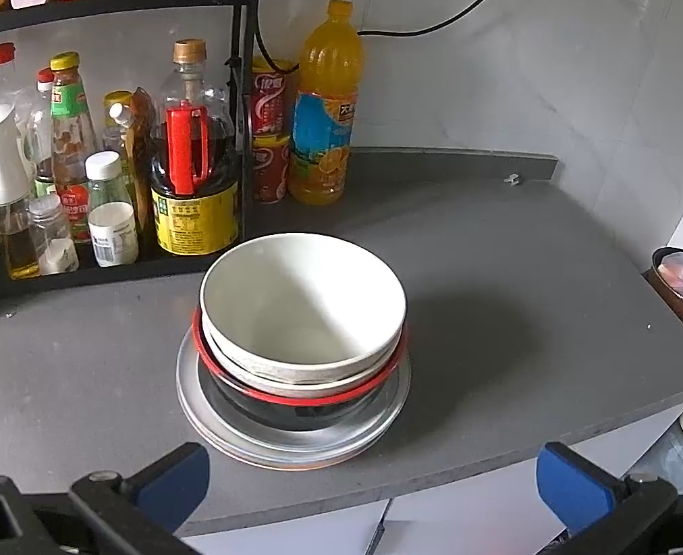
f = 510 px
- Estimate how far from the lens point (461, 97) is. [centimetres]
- ~75cm
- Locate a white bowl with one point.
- (303, 302)
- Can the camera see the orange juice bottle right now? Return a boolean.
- true
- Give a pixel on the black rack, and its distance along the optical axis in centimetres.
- (70, 12), 38cm
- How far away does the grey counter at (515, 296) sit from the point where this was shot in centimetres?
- ~61cm
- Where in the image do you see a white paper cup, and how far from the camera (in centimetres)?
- no white paper cup in this image
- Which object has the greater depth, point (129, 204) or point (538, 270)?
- point (538, 270)
